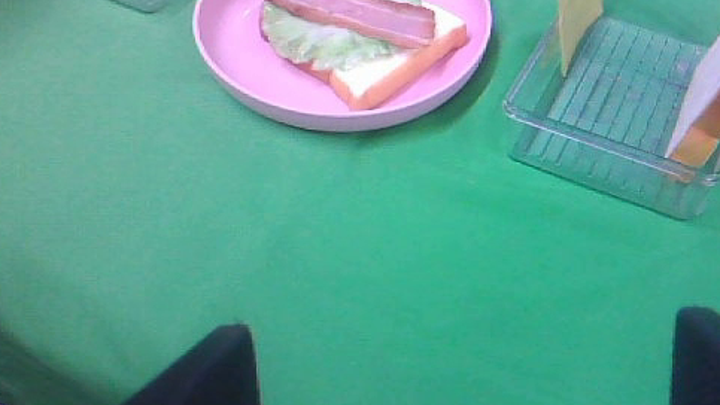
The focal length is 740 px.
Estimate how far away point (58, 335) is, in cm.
38.9
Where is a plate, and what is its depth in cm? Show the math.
Position in the image: (264, 81)
Edge pixels: (194, 30), (489, 30)
Apparent size = 489 - 194 = 295 px
True size ~ 20.0 cm
Depth = focal length * true size / apparent size = 740 * 20.0 / 295 = 50.2 cm
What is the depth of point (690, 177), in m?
0.426
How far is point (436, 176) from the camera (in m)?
0.464
